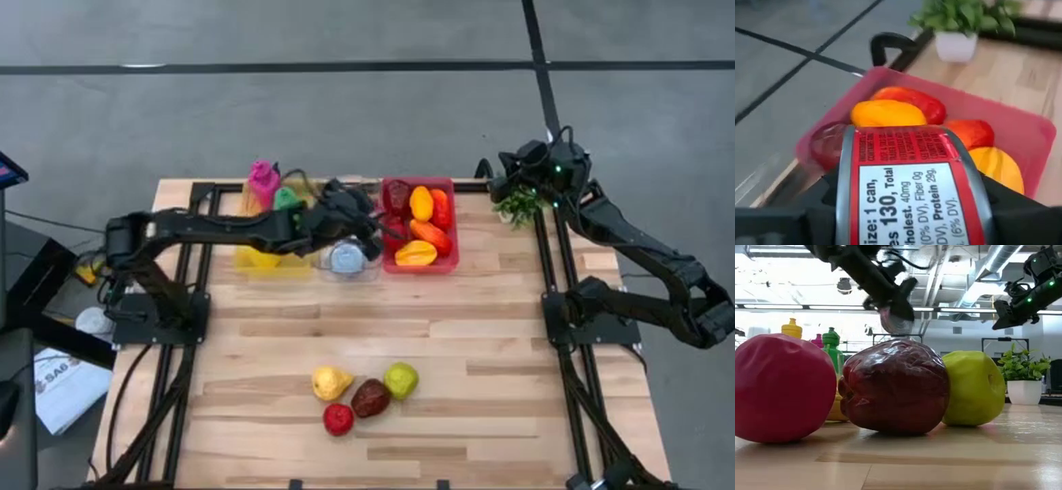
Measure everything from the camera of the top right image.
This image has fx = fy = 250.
Input: Am I, at my fingertips, closer than 0.1 metres to the red bin at pixel (1034, 137)?
a. No
b. Yes
Output: a
